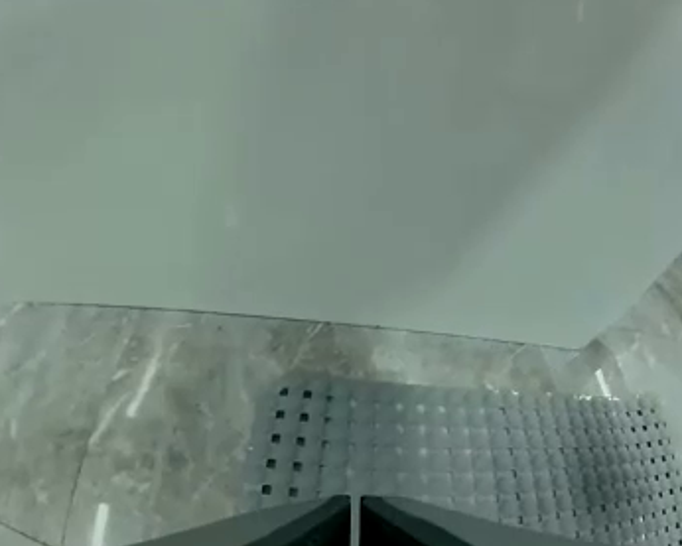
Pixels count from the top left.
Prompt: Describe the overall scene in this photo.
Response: A large, smooth, pale surface fills the upper part of the view, meeting a glossy, marbled grey-brown floor. A grey mat with a grid of small square holes lies on the floor, and the dark tips of a gripper show at the bottom edge. The whole picture has a dim, greenish tint.

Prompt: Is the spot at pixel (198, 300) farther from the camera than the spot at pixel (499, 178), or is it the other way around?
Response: the spot at pixel (198, 300)

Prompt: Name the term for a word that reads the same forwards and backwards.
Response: A palindrome

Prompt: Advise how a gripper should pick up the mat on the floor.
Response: Pinch it by an edge or corner and lift slowly, since it may bend or sag.

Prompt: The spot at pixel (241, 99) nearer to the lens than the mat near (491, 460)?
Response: yes

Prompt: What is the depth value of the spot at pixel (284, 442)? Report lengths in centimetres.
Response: approx. 27.7 cm

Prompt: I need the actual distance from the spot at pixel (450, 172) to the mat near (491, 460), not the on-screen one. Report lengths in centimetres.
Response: approx. 31.1 cm

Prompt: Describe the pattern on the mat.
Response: A grid of small squares and holes

